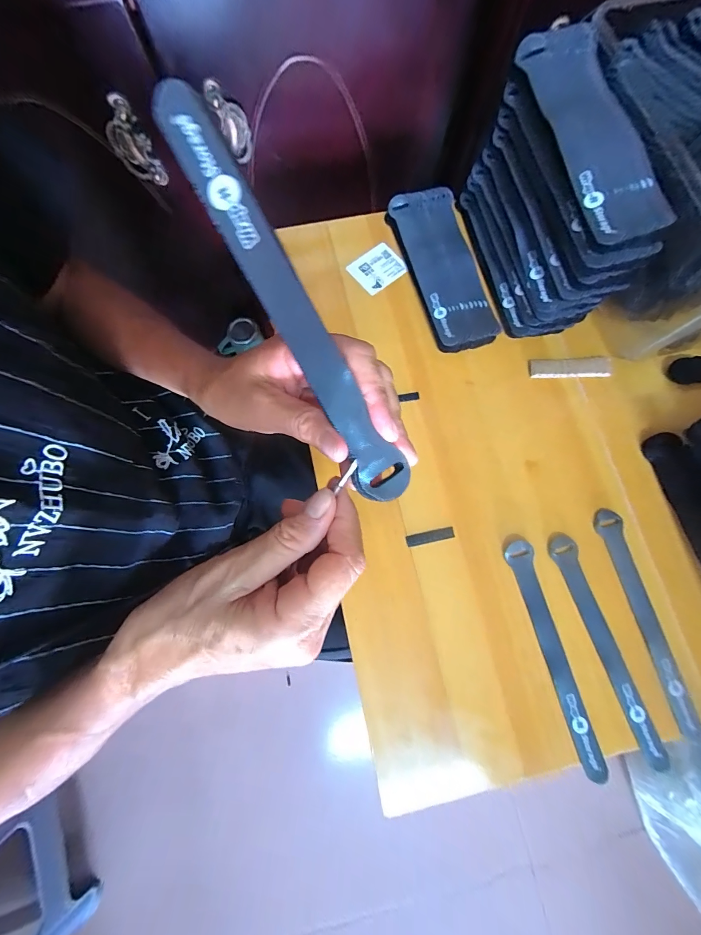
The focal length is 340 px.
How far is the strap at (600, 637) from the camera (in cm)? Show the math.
Edge pixels: (555, 533), (664, 769)
Real span ~ 23.5 cm
Apparent span = sqrt((664 - 555)**2 + (769 - 533)**2) = 260 px
Distance from the camera = focal length * real span / apparent span = 340 * 23.5 / 260 = 30.7 cm
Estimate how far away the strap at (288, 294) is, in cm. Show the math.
Edge pixels: (165, 79), (396, 498)
Real span ~ 22.1 cm
Apparent span = sqrt((396 - 165)**2 + (498 - 79)**2) = 478 px
Distance from the camera = focal length * real span / apparent span = 340 * 22.1 / 478 = 15.7 cm
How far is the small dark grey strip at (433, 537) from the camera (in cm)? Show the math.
Edge pixels: (406, 542), (454, 531)
Real span ~ 4.8 cm
Apparent span = sqrt((454 - 406)**2 + (542 - 531)**2) = 49 px
Distance from the camera = focal length * real span / apparent span = 340 * 4.8 / 49 = 33.3 cm
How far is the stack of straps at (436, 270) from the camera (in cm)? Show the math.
Edge pixels: (414, 193), (470, 349)
Real span ~ 18.7 cm
Apparent span = sqrt((470 - 414)**2 + (349 - 193)**2) = 166 px
Distance from the camera = focal length * real span / apparent span = 340 * 18.7 / 166 = 38.3 cm
